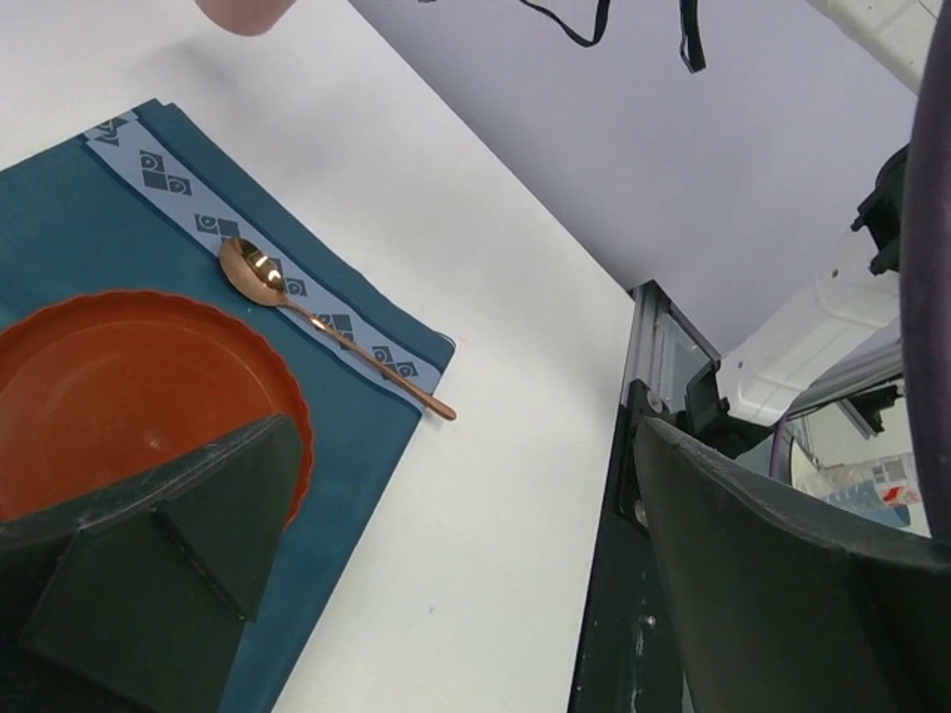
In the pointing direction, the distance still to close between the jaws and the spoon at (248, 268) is 217mm.
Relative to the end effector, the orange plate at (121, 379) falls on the left.
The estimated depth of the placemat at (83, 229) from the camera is 353mm.
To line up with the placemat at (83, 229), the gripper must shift left.
